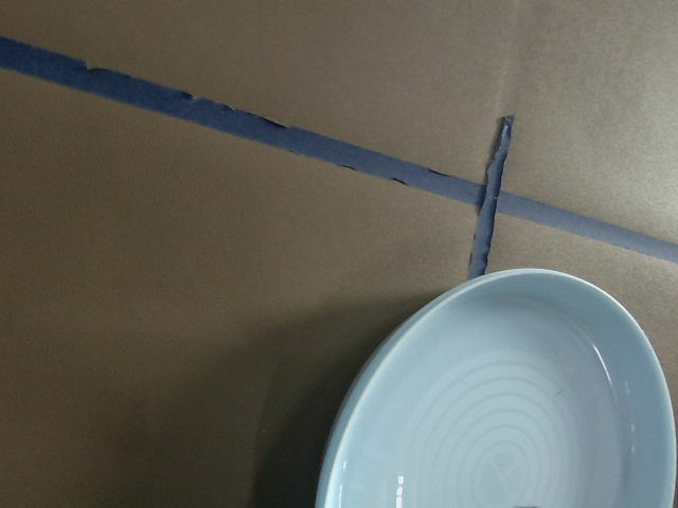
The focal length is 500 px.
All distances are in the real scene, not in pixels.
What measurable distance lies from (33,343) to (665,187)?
0.294m

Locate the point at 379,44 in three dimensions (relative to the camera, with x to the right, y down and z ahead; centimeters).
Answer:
(1.6, -8.6, 19.7)

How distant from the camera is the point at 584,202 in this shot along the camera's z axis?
24.0 cm

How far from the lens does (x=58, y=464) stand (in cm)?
15.7

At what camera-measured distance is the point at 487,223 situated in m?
0.218

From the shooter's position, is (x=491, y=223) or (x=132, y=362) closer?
(x=132, y=362)

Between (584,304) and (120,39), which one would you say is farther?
(584,304)

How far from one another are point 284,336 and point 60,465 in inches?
3.22

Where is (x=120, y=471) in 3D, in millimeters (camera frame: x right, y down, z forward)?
(-72, 69, 164)

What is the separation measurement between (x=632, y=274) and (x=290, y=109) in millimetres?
191

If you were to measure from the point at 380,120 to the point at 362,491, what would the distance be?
14.4cm

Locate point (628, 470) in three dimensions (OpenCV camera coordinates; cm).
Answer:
(14.0, 10.0, 24.0)

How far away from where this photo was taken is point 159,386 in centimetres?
16.8

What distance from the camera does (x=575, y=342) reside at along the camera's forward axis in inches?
8.96

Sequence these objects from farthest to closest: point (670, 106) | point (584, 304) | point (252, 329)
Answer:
1. point (670, 106)
2. point (584, 304)
3. point (252, 329)

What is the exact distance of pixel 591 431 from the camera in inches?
9.24

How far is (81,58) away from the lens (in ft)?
0.518

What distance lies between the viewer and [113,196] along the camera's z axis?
0.162 metres

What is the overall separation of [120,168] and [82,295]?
1.68 inches

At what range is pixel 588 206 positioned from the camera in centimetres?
24.1

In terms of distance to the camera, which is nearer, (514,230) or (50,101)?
(50,101)

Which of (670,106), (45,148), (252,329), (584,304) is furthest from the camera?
(670,106)

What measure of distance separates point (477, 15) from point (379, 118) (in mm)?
68
